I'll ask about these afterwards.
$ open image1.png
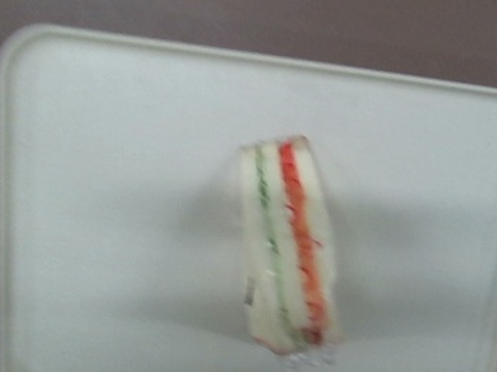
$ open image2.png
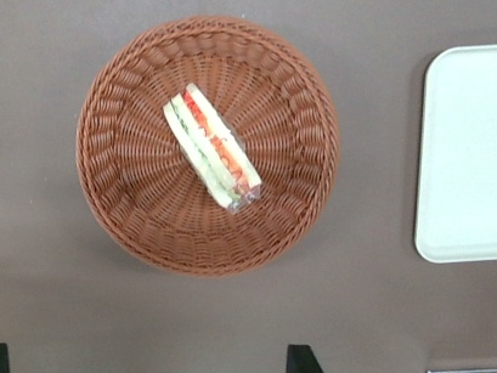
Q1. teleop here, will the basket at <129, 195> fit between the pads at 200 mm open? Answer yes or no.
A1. No.

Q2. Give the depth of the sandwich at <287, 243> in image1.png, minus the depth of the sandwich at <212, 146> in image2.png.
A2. -123 mm.

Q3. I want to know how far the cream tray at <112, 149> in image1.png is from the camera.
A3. 365 mm.

